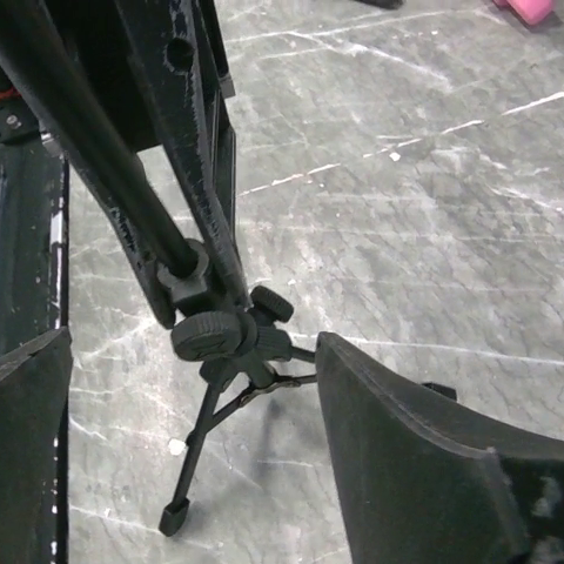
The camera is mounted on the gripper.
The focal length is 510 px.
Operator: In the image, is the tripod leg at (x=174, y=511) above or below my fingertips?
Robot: Below
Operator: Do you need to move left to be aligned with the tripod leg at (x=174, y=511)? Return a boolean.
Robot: True
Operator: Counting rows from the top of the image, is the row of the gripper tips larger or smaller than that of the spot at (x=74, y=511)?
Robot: Smaller
